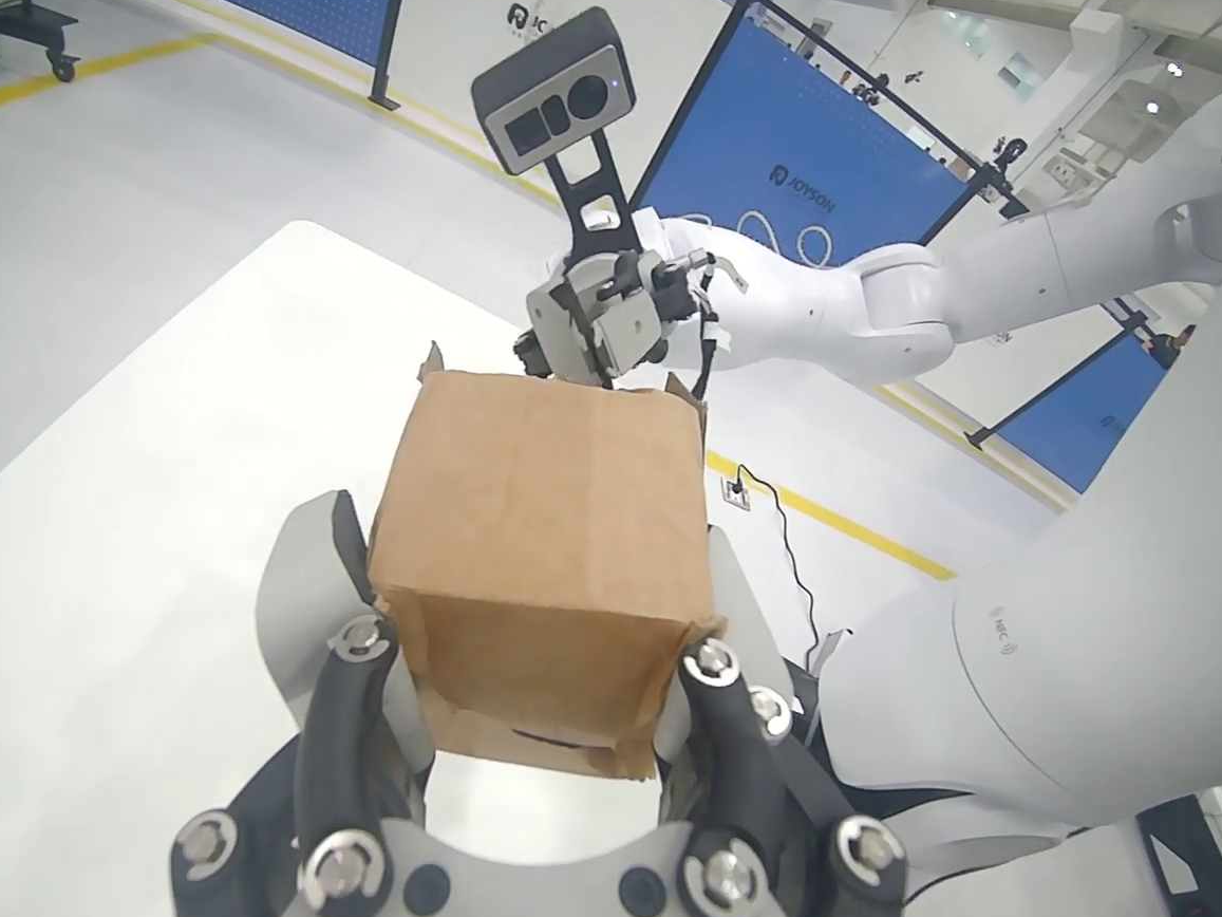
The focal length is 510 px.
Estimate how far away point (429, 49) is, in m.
2.36
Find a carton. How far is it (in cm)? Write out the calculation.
Position in the image: (543, 505)
Opposite edges: (369, 556), (711, 592)
Apparent size = sqrt((711 - 369)**2 + (592 - 556)**2) = 344 px
Real size ~ 6.8 cm
Depth = focal length * real size / apparent size = 510 * 6.8 / 344 = 10.1 cm
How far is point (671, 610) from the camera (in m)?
0.10
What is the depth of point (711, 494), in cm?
181.0
